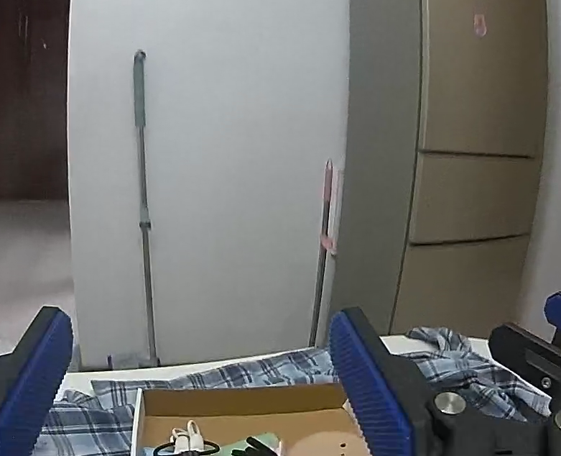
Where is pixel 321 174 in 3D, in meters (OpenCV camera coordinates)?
(0.148, -0.188, 1.562)

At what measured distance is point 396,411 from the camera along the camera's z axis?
87 mm

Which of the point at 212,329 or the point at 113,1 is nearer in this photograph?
the point at 113,1

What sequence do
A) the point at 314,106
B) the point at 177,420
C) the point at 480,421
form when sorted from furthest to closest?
the point at 314,106, the point at 177,420, the point at 480,421

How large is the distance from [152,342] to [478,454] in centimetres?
158.9

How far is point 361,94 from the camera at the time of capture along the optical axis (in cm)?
140.5

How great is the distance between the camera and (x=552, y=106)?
4.615 feet

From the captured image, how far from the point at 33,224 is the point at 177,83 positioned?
2520 millimetres

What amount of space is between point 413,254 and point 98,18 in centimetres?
117.9

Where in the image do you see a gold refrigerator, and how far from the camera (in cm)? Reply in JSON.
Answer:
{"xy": [468, 100], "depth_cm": 109.0}

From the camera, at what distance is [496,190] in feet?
3.959

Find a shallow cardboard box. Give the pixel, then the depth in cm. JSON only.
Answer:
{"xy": [238, 400], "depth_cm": 44.8}

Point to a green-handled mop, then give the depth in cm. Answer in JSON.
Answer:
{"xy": [144, 208], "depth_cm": 137.6}

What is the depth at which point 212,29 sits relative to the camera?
1.310 m

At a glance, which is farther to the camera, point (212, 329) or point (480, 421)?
point (212, 329)

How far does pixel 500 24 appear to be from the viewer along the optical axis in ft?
3.464

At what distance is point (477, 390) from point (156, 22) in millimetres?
1307

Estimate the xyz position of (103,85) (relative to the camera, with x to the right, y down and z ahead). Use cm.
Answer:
(-54.7, -44.6, 125.6)

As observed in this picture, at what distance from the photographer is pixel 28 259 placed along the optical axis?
254.6 cm

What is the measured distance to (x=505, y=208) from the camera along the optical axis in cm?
123.9
